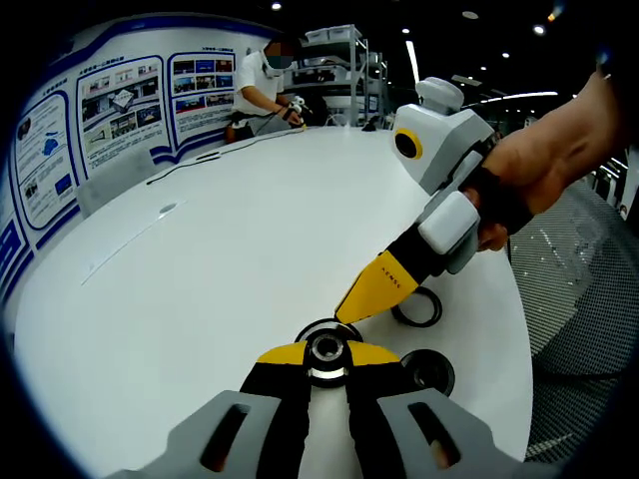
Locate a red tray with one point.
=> This photo doesn't show any red tray.
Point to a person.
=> (261, 85)
